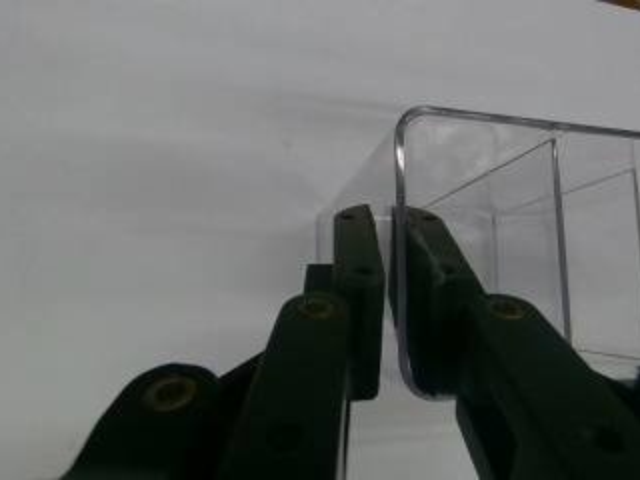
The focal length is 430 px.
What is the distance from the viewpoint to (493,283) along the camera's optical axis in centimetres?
20.1

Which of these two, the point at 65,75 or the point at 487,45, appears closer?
the point at 65,75

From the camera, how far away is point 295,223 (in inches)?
7.37

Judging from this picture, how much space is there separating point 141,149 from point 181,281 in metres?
0.055

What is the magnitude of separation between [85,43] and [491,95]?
18.6 centimetres

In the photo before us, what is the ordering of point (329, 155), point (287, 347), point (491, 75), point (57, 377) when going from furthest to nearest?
point (491, 75) > point (329, 155) > point (57, 377) > point (287, 347)

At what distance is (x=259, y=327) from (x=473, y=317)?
0.120m

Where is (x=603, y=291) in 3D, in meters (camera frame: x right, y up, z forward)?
(0.148, -0.027, 0.214)

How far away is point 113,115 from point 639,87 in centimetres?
28.0

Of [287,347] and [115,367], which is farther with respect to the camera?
[115,367]

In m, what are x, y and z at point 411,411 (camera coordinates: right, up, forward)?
(0.040, -0.075, 0.186)

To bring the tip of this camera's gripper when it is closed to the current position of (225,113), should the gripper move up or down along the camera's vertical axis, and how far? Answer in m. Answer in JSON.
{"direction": "up", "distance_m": 0.060}

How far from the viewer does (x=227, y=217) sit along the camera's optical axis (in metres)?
0.182

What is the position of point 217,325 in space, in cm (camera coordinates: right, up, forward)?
(-4.0, -3.4, 17.5)

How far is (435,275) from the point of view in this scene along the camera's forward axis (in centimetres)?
8.2

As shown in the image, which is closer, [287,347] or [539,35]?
[287,347]

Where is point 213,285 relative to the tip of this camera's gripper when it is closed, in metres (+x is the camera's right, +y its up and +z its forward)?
(-0.062, -0.012, 0.066)

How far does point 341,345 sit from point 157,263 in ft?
0.414

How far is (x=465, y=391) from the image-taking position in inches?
3.08

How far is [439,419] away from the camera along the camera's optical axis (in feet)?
0.617

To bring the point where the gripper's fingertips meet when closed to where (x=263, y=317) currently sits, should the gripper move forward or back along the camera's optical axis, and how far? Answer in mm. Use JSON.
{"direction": "forward", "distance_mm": 68}

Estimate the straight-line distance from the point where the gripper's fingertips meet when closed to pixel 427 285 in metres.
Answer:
0.026

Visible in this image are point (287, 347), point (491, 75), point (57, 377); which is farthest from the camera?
point (491, 75)

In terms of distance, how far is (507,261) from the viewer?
20.3 cm

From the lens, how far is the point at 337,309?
0.075 m

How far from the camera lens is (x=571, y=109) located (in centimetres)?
22.7

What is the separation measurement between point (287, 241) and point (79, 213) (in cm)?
8.0
